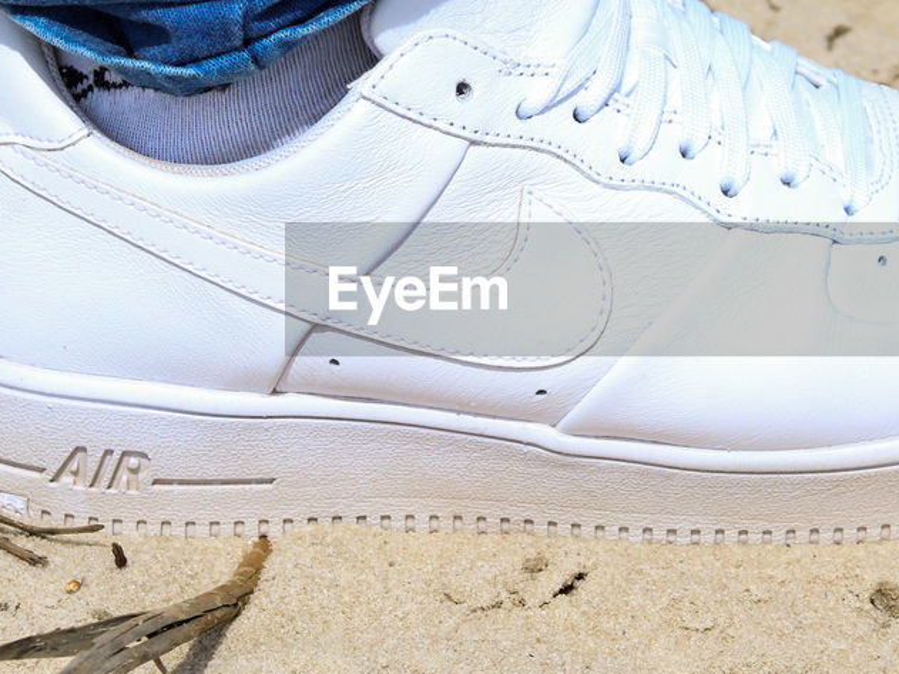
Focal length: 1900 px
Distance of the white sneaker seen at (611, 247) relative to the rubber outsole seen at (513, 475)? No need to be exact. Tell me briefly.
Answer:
Estimated: 6 centimeters.
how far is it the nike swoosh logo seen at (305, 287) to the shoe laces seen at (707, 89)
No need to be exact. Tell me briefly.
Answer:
About 10 centimeters, straight-line.
